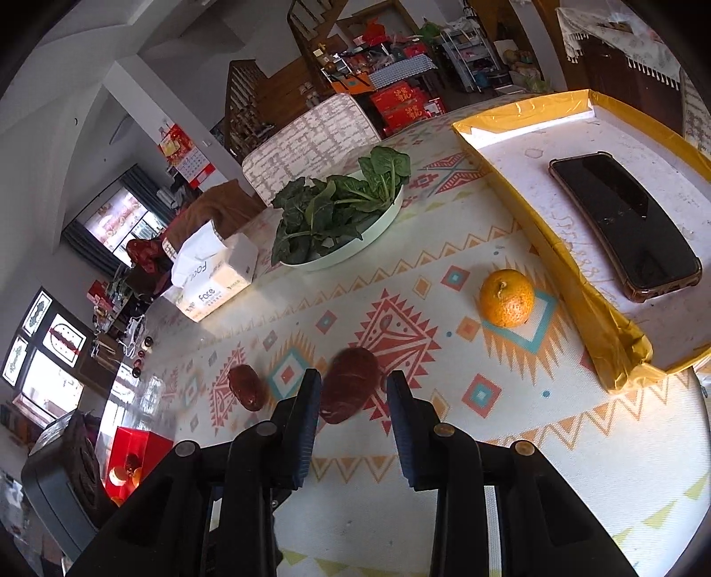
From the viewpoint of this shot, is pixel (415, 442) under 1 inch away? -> No.
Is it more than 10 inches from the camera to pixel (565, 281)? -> No.
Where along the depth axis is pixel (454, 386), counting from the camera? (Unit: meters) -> 0.143 meters.
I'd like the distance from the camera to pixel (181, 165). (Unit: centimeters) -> 203.6 centimeters.
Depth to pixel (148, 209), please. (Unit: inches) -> 197.9 inches.
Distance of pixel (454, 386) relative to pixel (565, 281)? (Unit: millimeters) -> 86 millimeters.
